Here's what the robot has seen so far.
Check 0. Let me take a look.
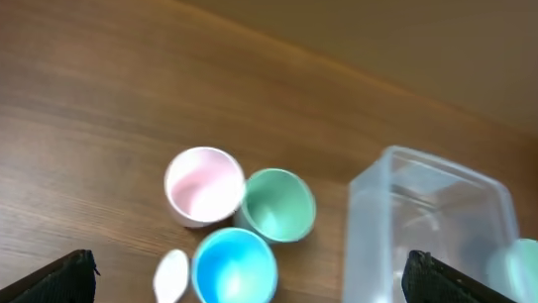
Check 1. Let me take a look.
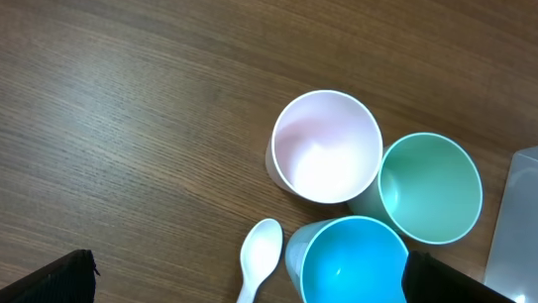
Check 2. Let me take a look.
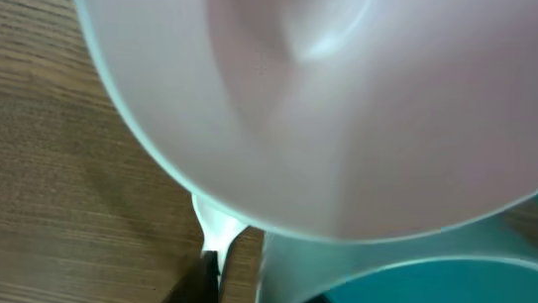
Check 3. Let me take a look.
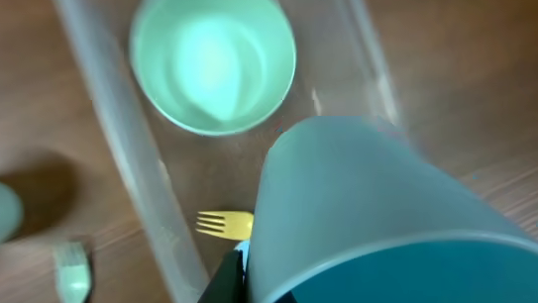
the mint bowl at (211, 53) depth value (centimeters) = 28.2
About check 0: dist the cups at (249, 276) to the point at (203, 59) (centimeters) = 31.5
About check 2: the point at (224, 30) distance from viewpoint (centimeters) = 11.4
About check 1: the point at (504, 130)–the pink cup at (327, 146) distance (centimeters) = 19.8
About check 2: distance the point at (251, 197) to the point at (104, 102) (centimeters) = 9.9
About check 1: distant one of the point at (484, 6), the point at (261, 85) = point at (484, 6)
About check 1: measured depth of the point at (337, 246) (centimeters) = 26.3
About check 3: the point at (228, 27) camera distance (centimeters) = 27.5
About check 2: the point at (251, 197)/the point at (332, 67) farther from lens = point at (332, 67)
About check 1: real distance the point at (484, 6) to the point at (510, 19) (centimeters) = 3.3
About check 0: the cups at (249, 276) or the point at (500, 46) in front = cups at (249, 276)
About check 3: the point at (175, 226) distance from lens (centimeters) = 29.0
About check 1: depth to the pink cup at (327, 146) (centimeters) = 28.4
